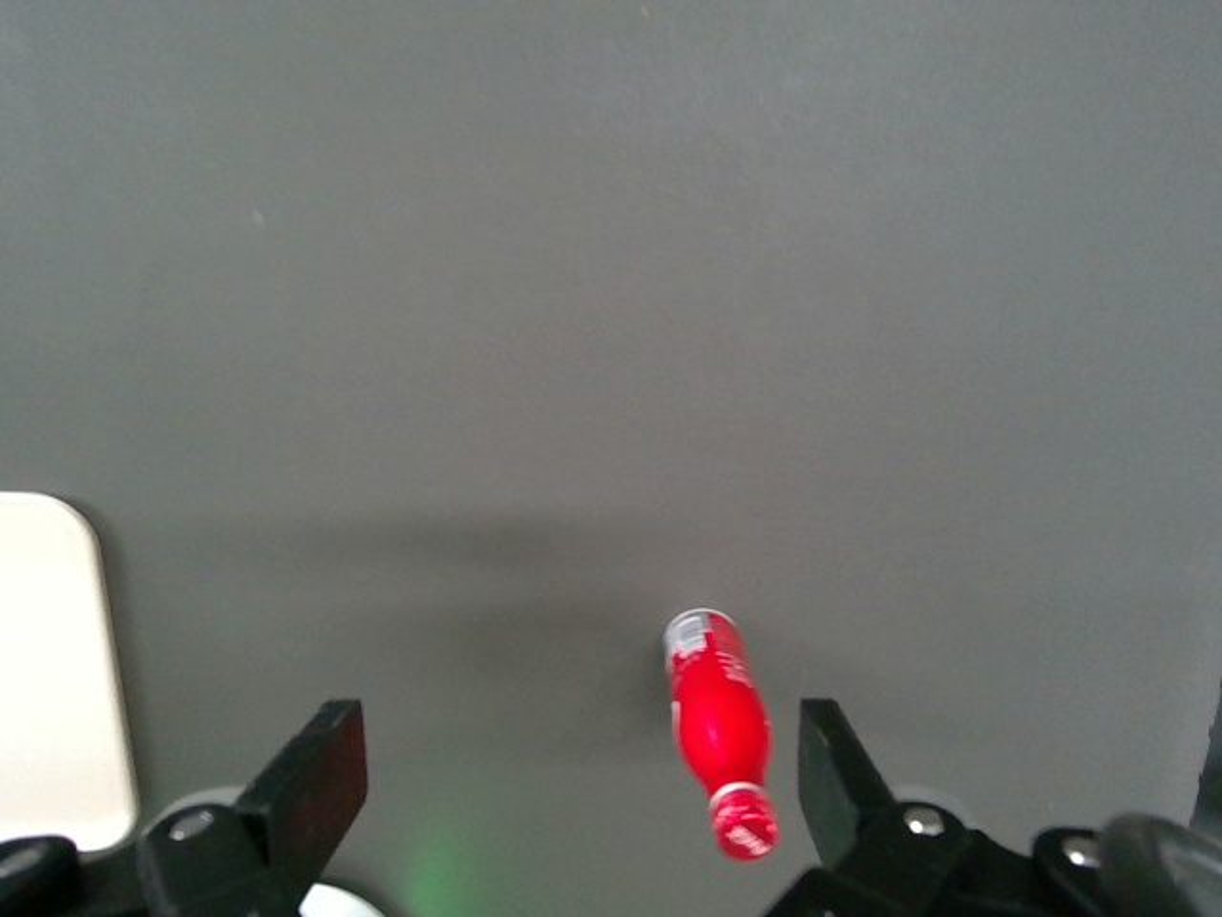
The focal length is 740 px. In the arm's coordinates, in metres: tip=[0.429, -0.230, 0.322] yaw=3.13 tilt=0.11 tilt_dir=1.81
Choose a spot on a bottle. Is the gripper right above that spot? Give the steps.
Bottle: pixel (722, 736)
Going straight down, the gripper lands at: (592, 419)
Offset right in the picture ≈ 0.067 m
Offset up in the picture ≈ -0.147 m
Picture right, in the arm's axes = (cos(yaw), sin(yaw)) = (cos(3.13), sin(3.13)) = (-1.000, 0.012)
Picture up, in the arm's axes = (-sin(yaw), cos(yaw)) = (-0.012, -1.000)
Move = offset right × picture right + offset up × picture up = 0.067 × (-1.000, 0.012) + (-0.147) × (-0.012, -1.000) = (-0.065, 0.148) m
Target = tip + move = (0.429, -0.230) + (-0.065, 0.148) = (0.364, -0.082) m
Distance to move = √((-0.065)² + 0.148²) = 0.162 m
Lined up (within 0.02 m)? 0.162 ≥ 0.02, so no
